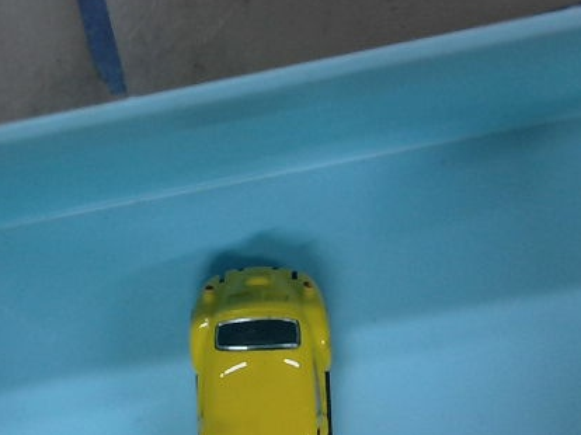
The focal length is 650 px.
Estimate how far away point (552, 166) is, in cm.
21.9
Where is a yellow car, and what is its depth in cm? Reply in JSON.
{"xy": [261, 344], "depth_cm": 19.7}
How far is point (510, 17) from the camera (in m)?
0.223
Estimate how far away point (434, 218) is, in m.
0.222
